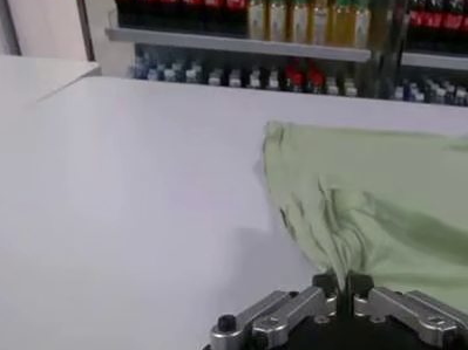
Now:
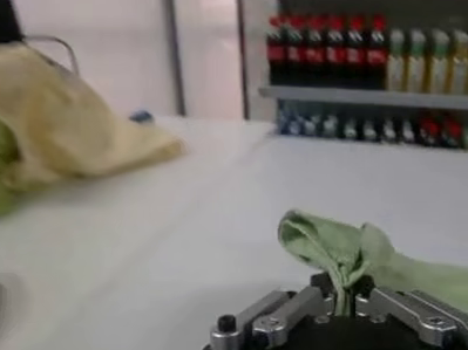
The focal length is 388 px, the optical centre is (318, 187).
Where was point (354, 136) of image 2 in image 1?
[218, 83]
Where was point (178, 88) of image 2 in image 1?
[9, 26]
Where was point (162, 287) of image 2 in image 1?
out of view
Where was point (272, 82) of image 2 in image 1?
[121, 23]
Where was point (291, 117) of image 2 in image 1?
[150, 65]
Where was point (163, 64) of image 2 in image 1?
out of view
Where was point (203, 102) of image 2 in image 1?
[46, 46]
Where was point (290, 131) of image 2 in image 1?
[147, 78]
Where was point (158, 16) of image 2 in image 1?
out of view
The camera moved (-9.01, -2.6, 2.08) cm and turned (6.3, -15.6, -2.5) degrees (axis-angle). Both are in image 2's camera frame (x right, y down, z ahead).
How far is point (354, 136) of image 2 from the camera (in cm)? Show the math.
In image 1: (218, 83)
Lens distortion: small
Corrected for the turn = (218, 83) rotated by (-6.3, 15.6, 2.5) degrees = (330, 128)
Parallax in x = 330 - 354 = -24 px
Pixels from centre = 330 - 318 = 12 px
Depth = (focal length × move right - pixels from centre × move ahead) / parallax = (388 × (-9.01) - 12 × 2.08) / (-24) = (-3495.88 - 24.96) / (-24) = -3520.84 / (-24) = 146.7 cm
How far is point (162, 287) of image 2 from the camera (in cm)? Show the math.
In image 1: out of view, so can't triangulate
Depth ≈ 30.2 cm
